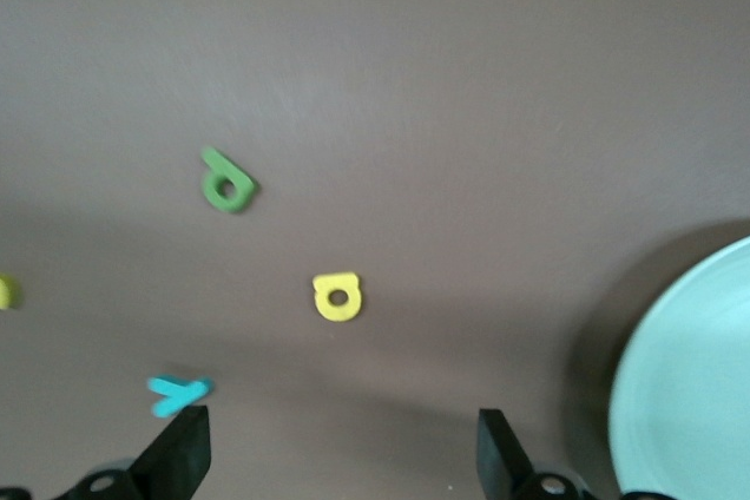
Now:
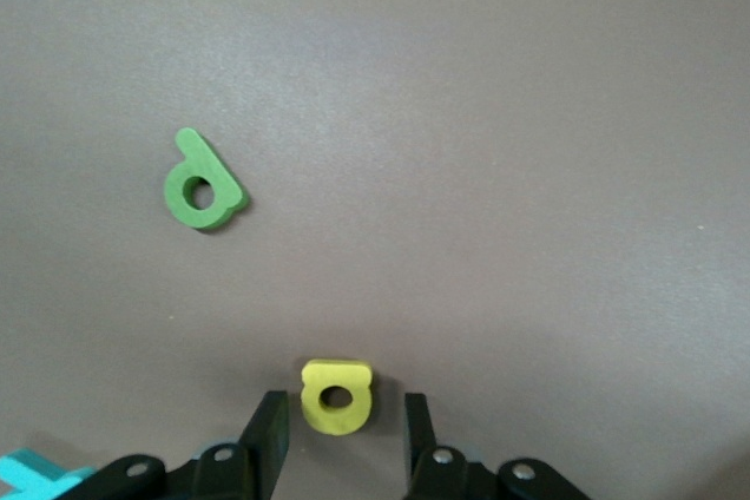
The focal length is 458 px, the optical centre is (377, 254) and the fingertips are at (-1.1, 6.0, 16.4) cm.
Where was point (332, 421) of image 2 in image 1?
[338, 312]
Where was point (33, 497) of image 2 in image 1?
[178, 398]
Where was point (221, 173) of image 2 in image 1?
[235, 172]
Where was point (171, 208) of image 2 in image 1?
[208, 199]
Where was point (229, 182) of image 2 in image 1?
[241, 176]
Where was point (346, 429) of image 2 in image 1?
[347, 316]
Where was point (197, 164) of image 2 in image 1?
[219, 169]
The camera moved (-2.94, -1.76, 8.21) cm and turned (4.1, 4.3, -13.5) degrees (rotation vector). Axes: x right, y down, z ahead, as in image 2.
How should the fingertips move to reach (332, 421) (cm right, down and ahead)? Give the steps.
Match in image 1: (338, 312)
Lens distortion: small
Without the rotation = (338, 312) rotated by (-4.1, -4.3, 13.5) degrees = (286, 331)
Shift in y = 331 - 421 = -90 px
Pixels from centre = 331 - 254 = 77 px
Depth = (focal length · move down - pixels from centre · move ahead) / shift = (458 · (-1.76) - 77 · 8.21) / (-90) = (-806.08 - 632.17) / (-90) = -1438.25 / (-90) = 16.0 cm
Right of the camera = (x - centre x) · depth / focal length = (332 - 377) · 16.0 / 458 = -1.6 cm
Down from the camera = (y - centre y) · depth / focal length = (421 - 254) · 16.0 / 458 = 5.8 cm
From the fingertips = (right, down, depth) - fingertips = (-1.6, 5.8, 16.0) - (-1.1, 6.0, 16.4) = (-0.5, -0.2, -0.4) cm
Between the fingers? yes
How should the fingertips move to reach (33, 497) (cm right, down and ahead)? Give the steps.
Match in image 1: (178, 398)
Lens distortion: small
Without the rotation = (178, 398) rotated by (-4.1, -4.3, 13.5) degrees = (97, 383)
Shift in y = 383 - 497 = -114 px
Pixels from centre = 383 - 254 = 129 px
Depth = (focal length · move down - pixels from centre · move ahead) / shift = (458 · (-1.76) - 129 · 8.21) / (-114) = (-806.08 - 1059.09) / (-114) = -1865.17 / (-114) = 16.4 cm
Right of the camera ≈ -12.5 cm
Down from the camera ≈ 8.8 cm
From the fingertips = (right, down, depth) - fingertips = (-12.5, 8.8, 16.4) - (-1.1, 6.0, 16.4) = (-11.4, 2.8, 0.0) cm
Between the fingers? no
